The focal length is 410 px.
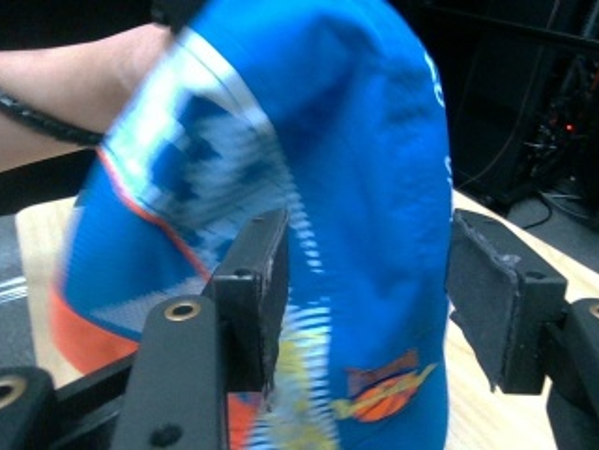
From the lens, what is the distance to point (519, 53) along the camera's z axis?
1.274 m

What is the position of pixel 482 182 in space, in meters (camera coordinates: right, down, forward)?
(0.775, -0.179, 1.671)

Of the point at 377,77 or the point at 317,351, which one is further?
the point at 317,351

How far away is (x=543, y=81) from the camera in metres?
1.312

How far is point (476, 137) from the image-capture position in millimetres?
1586

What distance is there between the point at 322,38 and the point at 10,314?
1461mm

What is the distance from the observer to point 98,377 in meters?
0.068

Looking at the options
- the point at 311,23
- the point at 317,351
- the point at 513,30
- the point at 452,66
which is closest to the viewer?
the point at 311,23

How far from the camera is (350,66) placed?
127 mm

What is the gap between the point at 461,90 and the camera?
4.660ft

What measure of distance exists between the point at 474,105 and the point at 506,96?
0.146 m

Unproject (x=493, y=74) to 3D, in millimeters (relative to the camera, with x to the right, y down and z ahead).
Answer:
(680, -529, 1374)

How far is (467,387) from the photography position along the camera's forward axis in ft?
1.181

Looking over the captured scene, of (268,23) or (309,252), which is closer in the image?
(268,23)

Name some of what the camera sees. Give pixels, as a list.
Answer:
- garment (336, 169)

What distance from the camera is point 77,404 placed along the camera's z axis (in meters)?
0.065

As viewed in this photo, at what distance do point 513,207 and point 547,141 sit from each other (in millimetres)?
327

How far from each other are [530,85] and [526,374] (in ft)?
4.979
